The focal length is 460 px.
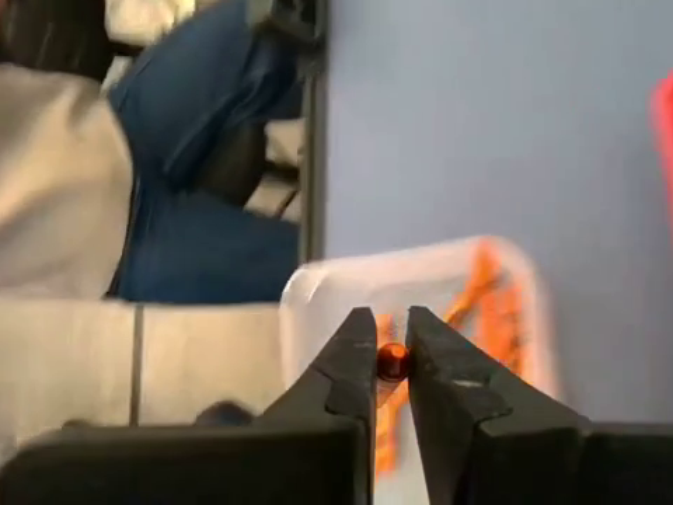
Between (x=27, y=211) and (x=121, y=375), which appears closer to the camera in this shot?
(x=27, y=211)

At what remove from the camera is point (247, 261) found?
0.754 m

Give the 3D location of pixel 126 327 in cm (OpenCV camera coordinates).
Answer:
(-87.6, 31.4, 193.9)

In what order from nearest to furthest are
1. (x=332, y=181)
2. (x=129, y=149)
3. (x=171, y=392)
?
(x=332, y=181) → (x=129, y=149) → (x=171, y=392)

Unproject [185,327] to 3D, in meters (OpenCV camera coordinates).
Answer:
(-0.551, 0.275, 1.694)

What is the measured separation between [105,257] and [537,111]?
0.656 m

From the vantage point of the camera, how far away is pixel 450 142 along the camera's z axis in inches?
10.48

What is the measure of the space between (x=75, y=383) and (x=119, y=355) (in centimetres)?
44.2

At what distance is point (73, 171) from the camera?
64.3 centimetres

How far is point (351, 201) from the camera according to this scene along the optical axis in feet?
1.013

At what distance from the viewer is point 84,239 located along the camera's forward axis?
67.0 cm

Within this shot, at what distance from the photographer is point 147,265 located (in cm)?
73.3

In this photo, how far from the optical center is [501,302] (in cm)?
22.8

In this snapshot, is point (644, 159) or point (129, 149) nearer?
point (644, 159)

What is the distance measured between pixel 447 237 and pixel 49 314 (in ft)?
8.792

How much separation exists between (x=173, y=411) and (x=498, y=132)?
1.744 m

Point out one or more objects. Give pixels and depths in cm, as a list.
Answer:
- orange crayon [391, 359]: 9.5 cm

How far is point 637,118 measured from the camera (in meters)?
0.208
